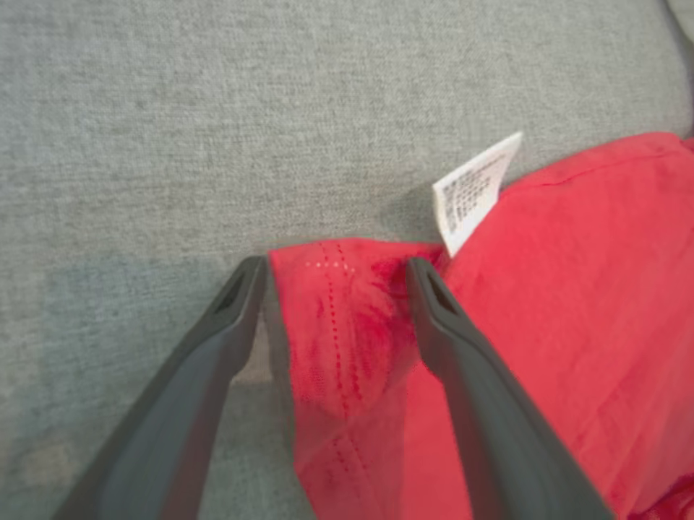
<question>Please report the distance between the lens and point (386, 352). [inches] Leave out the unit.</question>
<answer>4.1</answer>
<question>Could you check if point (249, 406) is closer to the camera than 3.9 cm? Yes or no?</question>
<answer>no</answer>
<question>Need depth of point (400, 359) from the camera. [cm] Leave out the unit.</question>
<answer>10.5</answer>
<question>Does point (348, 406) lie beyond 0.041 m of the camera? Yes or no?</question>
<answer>yes</answer>
